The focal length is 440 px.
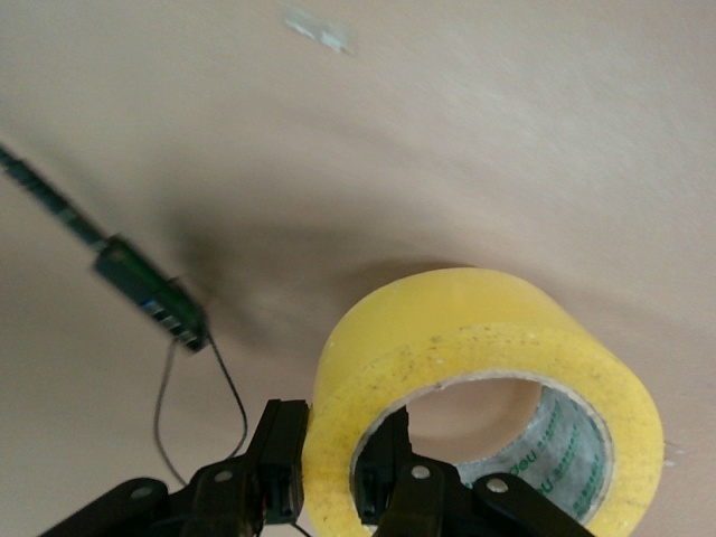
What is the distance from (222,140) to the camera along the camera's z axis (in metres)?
0.190

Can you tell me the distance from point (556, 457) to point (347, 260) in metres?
0.117

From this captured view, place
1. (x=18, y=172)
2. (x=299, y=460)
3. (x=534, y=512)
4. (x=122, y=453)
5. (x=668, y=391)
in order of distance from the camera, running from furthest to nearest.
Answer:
(x=122, y=453)
(x=668, y=391)
(x=18, y=172)
(x=299, y=460)
(x=534, y=512)

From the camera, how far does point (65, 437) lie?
0.771ft

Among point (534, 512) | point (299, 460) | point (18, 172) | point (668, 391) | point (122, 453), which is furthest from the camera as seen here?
point (122, 453)

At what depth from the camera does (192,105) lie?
0.187 metres

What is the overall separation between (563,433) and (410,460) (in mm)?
85

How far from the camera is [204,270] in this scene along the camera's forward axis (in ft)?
0.674

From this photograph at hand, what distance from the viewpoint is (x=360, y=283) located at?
0.661 feet

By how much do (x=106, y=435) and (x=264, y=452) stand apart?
16.4 centimetres

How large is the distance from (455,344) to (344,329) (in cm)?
4.8

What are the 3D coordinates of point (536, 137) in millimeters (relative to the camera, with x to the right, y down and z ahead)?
(73, -57, 180)

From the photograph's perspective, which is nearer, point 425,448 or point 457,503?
point 457,503

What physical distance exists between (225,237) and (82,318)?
0.289ft

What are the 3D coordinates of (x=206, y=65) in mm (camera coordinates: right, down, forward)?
(-66, -88, 182)

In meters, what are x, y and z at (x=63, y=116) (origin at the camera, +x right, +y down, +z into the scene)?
(-0.133, -0.070, 0.192)

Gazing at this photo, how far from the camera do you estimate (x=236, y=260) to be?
0.666 ft

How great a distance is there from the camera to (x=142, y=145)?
0.193 meters

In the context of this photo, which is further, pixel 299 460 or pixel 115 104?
pixel 115 104

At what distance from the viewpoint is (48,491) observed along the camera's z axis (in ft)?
0.805

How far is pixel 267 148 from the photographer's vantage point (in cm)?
18.9

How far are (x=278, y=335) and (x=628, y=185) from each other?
170 millimetres
